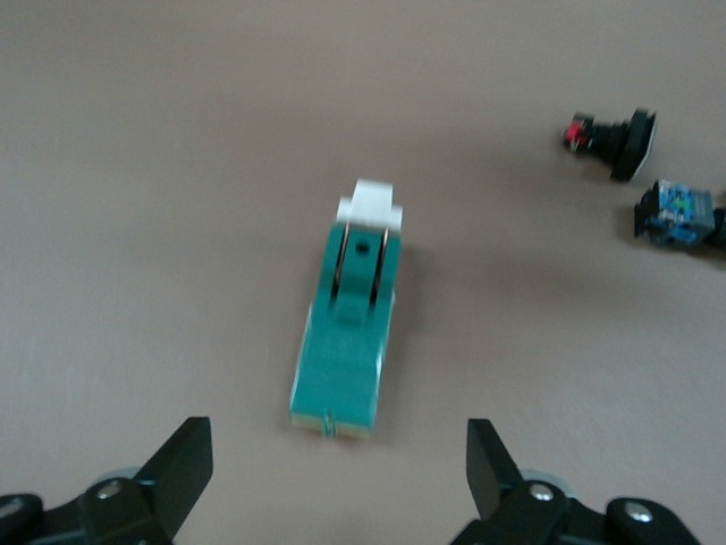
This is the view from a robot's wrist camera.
From where the picture was taken, the surface at <47, 123> is about 32.3 cm away.
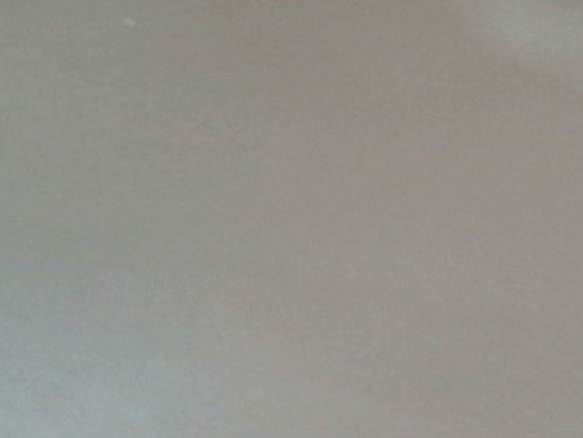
From where the picture was taken, the surface at <562, 227> is about 52.5 cm away.
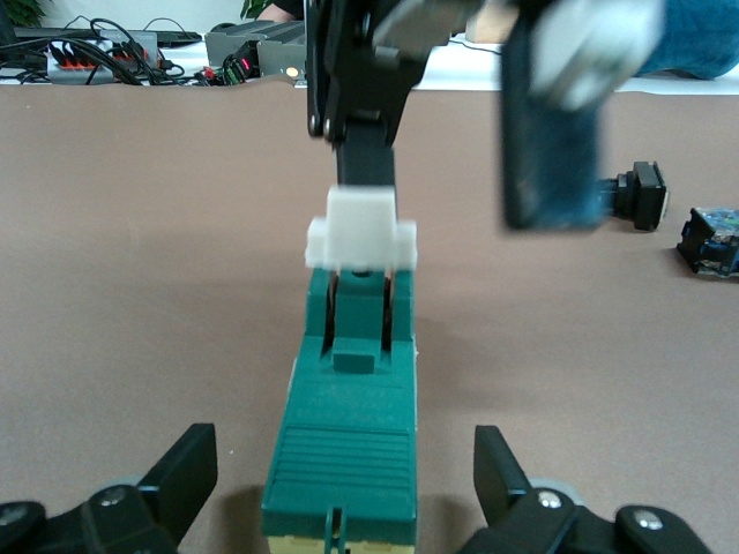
From where the picture was taken, the surface at <440, 50> is about 98.7 cm away.
